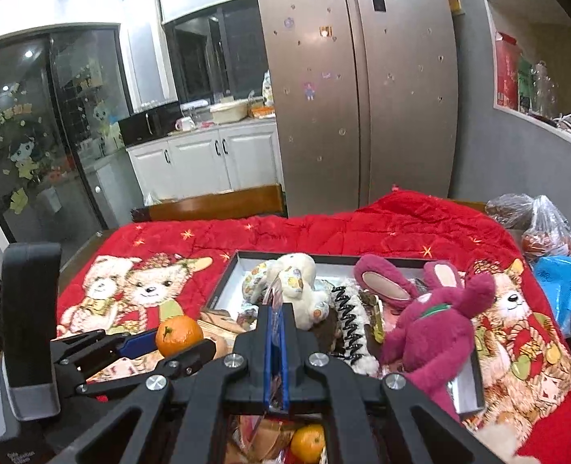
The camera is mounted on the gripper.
camera range to the spot at pixel (190,392)	6.3 cm
depth of the spot at pixel (208,273)	38.8 cm
the spot at pixel (81,297) distance from the spot at pixel (190,392)	46.8 cm
the spot at pixel (241,54) depth estimate	162.4 cm
3D dist the spot at pixel (440,182) to the spot at pixel (208,273)	122.6 cm
the spot at pixel (81,297) z distance from camera	34.9 cm
further back: the spot at pixel (440,182) or the spot at pixel (245,248)	the spot at pixel (440,182)
Euclidean distance the spot at pixel (241,54) to the spot at pixel (245,248)	191.8 cm
